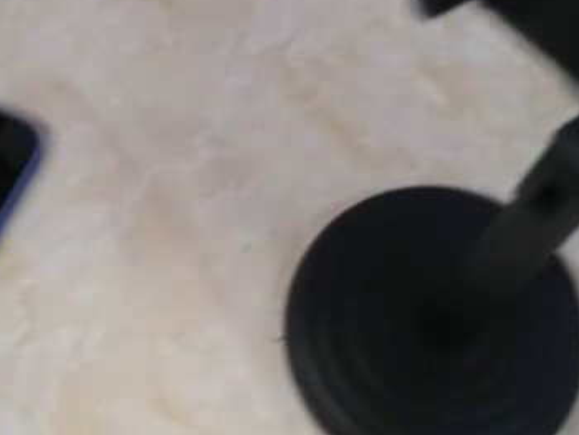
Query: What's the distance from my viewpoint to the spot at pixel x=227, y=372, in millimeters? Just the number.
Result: 302
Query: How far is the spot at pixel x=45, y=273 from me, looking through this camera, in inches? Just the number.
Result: 12.2
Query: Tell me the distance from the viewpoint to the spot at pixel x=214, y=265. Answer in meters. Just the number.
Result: 0.318
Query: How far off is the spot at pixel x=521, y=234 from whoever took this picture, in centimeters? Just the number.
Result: 21.2
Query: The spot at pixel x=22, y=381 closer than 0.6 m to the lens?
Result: Yes
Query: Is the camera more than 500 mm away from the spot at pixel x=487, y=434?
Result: No
